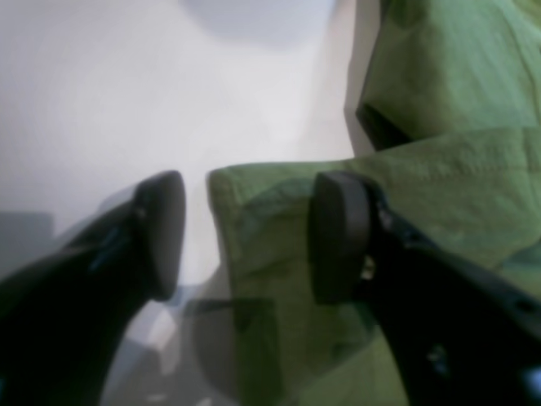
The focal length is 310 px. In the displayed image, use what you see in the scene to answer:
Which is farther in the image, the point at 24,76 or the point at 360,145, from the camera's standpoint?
the point at 360,145

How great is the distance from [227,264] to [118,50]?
0.090 m

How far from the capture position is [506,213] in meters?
0.120

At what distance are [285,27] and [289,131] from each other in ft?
0.147

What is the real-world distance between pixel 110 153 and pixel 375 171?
0.098 metres

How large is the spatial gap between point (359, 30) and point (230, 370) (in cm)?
15.7

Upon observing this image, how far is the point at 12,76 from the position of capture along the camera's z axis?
0.327 feet

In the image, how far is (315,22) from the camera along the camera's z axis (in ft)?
0.446

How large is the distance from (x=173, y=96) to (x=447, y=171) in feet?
0.348

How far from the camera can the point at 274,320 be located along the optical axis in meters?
0.114

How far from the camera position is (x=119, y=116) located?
110 mm

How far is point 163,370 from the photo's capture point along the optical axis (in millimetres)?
111

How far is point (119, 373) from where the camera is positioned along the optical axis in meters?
0.106

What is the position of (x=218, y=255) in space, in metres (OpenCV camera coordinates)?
(-0.021, 0.021, 0.119)

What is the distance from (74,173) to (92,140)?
1.3 centimetres

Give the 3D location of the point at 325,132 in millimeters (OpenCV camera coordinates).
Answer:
(24, -31, 135)

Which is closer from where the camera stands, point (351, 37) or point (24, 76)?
point (24, 76)

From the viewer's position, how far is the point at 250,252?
0.115m

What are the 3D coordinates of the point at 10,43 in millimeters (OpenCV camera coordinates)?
(-89, -55, 100)

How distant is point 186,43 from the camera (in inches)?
4.67
